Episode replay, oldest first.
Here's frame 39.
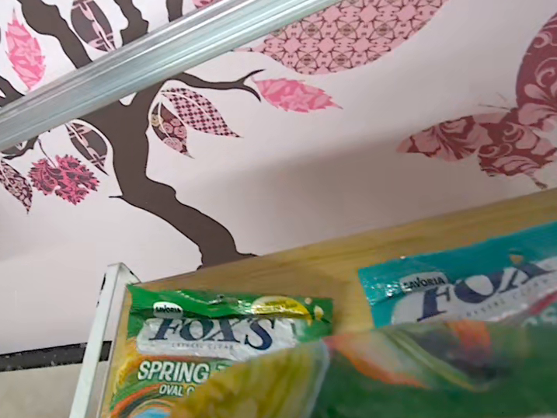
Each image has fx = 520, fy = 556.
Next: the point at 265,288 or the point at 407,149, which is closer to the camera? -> The point at 265,288
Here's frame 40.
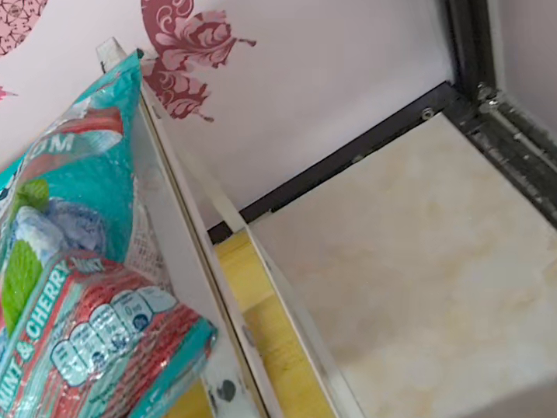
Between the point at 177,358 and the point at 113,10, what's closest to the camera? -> The point at 177,358
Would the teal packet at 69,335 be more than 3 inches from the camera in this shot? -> Yes
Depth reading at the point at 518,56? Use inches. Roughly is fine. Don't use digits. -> Twenty-three inches
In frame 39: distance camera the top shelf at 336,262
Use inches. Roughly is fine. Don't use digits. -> Thirteen inches
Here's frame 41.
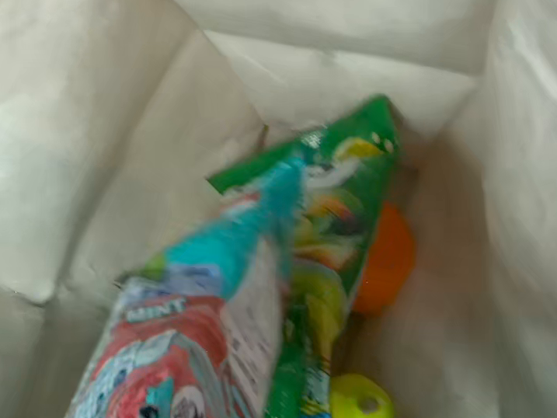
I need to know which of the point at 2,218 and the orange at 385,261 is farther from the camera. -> The orange at 385,261
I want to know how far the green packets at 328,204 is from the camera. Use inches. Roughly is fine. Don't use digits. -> Eleven inches
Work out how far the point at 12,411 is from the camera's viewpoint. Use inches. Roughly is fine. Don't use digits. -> Nine inches
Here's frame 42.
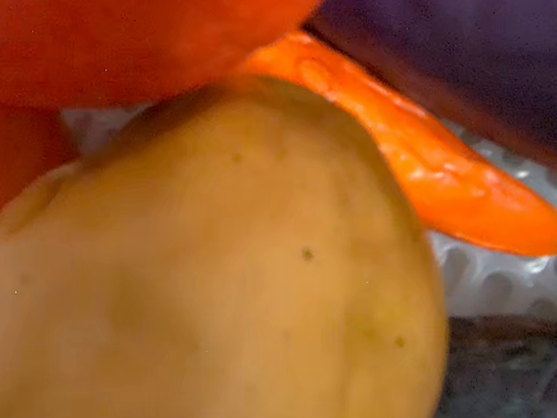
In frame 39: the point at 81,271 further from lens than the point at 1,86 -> Yes
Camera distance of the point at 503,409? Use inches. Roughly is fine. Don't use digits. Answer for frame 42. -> Four inches
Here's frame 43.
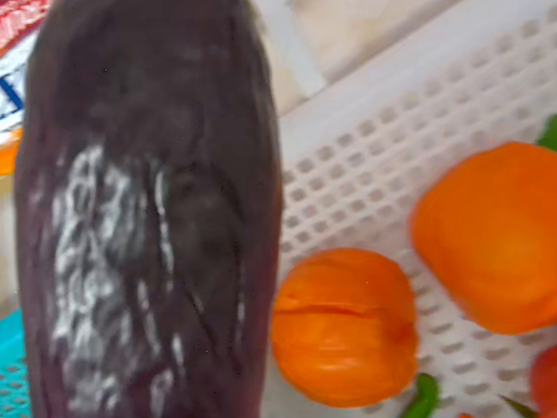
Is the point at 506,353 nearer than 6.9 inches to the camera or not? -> No
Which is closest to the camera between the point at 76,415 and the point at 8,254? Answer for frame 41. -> The point at 76,415
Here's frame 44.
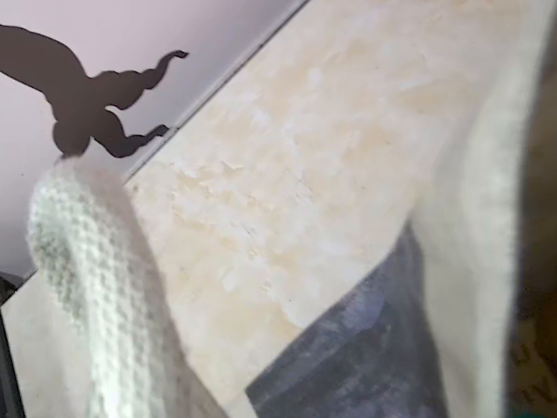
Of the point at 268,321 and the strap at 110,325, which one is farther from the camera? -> The point at 268,321
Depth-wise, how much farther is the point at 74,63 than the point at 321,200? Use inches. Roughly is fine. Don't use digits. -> Three inches
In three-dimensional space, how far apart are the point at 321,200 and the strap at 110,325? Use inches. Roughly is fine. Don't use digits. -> Fourteen inches
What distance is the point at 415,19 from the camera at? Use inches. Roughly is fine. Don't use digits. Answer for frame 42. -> Four inches
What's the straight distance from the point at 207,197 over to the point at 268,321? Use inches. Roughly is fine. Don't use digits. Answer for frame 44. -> Five inches
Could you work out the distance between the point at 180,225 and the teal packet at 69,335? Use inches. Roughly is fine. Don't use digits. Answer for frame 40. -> Two inches
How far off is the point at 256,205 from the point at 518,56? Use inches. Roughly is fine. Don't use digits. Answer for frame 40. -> Twelve inches
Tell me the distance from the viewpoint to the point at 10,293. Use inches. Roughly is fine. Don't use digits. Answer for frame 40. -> Six inches
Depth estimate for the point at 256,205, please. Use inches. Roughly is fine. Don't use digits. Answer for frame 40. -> Twenty-six inches
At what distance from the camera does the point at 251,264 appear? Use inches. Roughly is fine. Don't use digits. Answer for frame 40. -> Sixteen inches
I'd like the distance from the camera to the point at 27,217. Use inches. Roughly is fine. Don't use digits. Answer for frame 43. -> Two inches
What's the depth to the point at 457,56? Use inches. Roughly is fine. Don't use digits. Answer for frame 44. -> Seventeen inches
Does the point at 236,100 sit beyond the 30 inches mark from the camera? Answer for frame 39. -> No
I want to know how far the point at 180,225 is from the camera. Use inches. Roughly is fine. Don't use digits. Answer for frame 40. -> Seven inches
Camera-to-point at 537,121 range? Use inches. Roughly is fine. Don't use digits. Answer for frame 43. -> Ten inches
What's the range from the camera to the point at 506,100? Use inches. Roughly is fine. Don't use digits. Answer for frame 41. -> Six inches
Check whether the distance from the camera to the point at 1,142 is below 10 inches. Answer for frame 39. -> No
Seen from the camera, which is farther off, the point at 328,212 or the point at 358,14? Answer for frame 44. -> The point at 358,14
